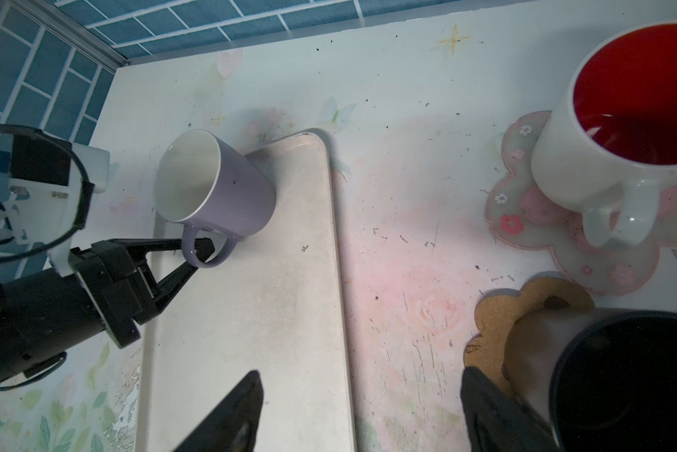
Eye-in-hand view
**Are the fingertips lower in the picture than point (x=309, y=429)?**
no

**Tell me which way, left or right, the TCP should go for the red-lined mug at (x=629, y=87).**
right

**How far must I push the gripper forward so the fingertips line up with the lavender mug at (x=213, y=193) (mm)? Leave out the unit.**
156

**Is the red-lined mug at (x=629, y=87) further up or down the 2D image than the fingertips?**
up

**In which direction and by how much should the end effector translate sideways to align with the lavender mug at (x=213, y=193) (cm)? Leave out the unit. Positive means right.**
-13.0

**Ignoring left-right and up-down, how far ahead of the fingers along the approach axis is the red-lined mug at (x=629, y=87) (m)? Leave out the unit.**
0.140

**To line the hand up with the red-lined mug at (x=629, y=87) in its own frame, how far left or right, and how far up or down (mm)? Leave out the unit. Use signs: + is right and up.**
(189, 95)

